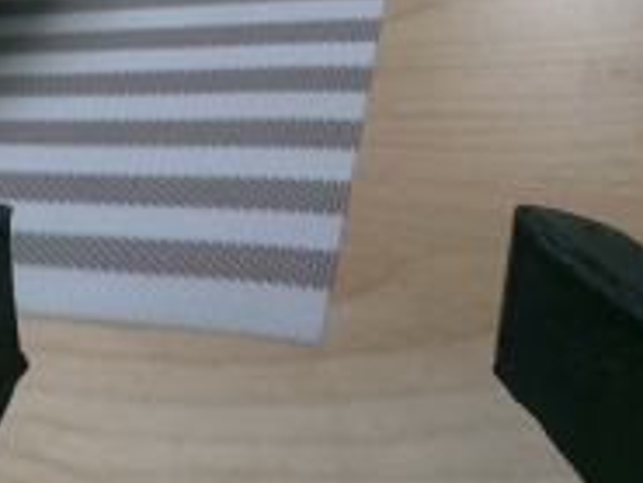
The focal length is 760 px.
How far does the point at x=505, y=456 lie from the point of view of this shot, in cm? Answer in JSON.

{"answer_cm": 15.9}

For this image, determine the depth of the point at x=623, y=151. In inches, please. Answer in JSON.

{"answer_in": 7.9}

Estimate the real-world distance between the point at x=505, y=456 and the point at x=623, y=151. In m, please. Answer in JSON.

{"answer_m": 0.085}

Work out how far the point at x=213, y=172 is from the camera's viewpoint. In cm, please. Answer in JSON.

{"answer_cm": 21.5}

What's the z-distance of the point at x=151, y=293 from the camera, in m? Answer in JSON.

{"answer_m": 0.193}

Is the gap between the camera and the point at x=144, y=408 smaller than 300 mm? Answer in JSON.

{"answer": true}

